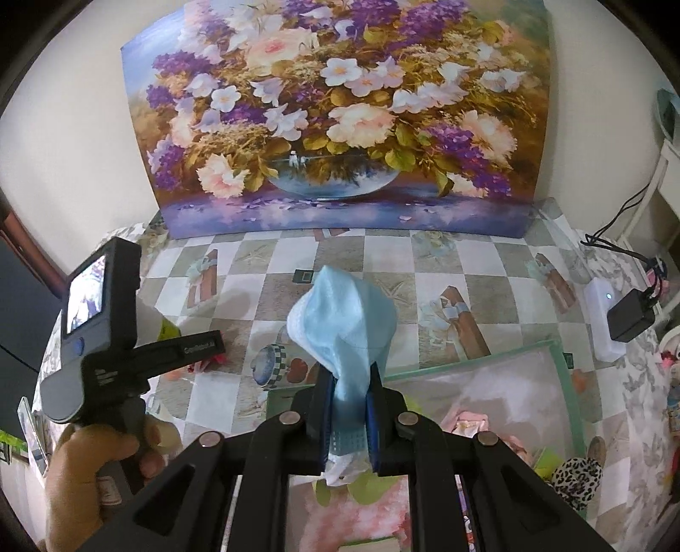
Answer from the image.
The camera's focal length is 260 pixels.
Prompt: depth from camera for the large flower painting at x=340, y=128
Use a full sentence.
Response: The large flower painting at x=340, y=128 sits 25.9 centimetres from the camera.

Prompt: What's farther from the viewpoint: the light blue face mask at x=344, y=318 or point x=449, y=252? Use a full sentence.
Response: Between the light blue face mask at x=344, y=318 and point x=449, y=252, the one lying at greater depth is point x=449, y=252.

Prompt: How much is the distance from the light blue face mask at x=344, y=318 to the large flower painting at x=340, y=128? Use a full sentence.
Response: The segment joining the light blue face mask at x=344, y=318 and the large flower painting at x=340, y=128 has a length of 26.5 centimetres.

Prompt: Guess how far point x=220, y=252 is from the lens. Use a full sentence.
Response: From the lens, point x=220, y=252 is about 36.3 centimetres away.

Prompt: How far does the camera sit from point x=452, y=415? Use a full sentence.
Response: Point x=452, y=415 is at a depth of 20.0 centimetres.

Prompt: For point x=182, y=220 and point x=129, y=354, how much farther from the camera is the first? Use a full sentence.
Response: From the viewpoint, point x=182, y=220 is farther than point x=129, y=354 by approximately 26.2 centimetres.

